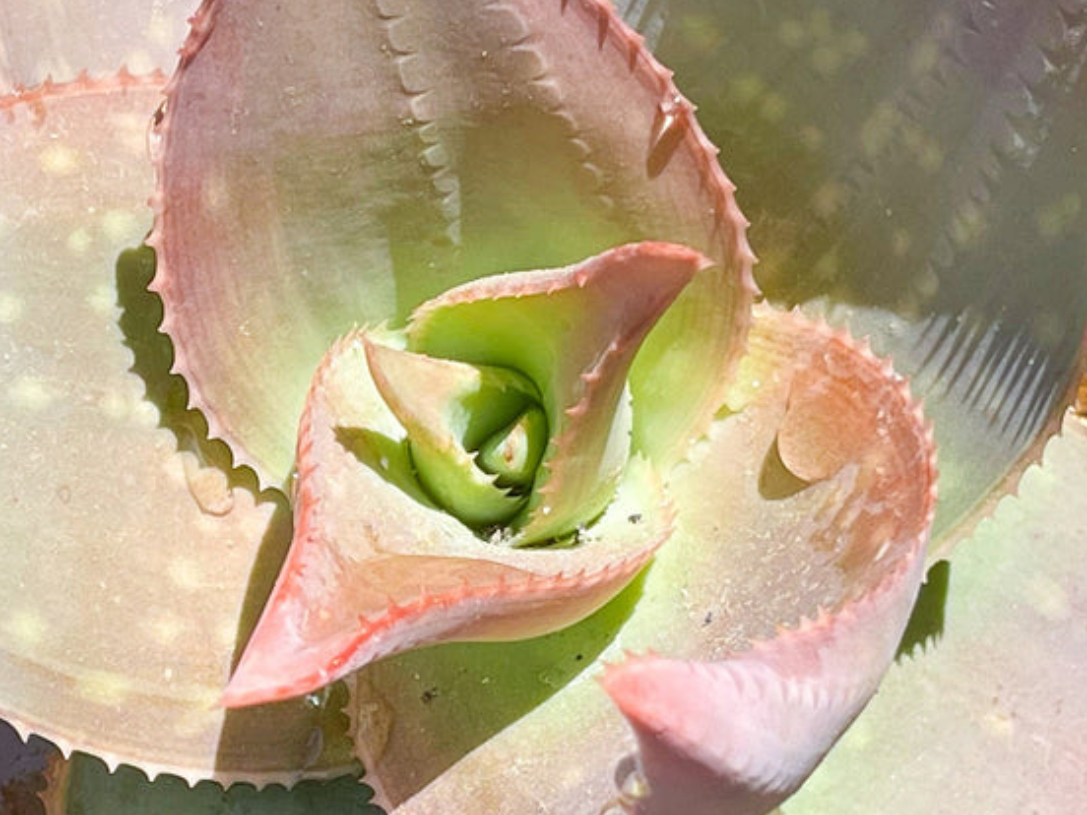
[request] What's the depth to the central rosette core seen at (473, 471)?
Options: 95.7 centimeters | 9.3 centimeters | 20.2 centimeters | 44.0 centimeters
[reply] 44.0 centimeters
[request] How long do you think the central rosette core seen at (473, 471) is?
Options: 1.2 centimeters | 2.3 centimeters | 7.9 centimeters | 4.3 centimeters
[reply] 7.9 centimeters
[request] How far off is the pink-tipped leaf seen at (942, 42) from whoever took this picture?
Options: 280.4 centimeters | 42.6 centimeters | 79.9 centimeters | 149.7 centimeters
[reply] 42.6 centimeters
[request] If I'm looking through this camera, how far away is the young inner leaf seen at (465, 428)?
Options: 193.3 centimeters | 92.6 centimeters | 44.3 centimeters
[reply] 44.3 centimeters
